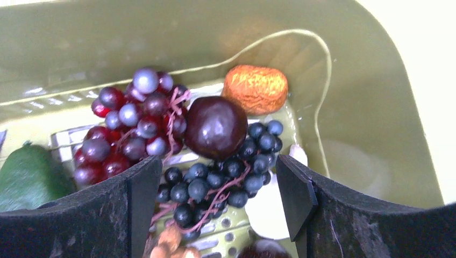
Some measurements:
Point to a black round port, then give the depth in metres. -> No black round port visible.
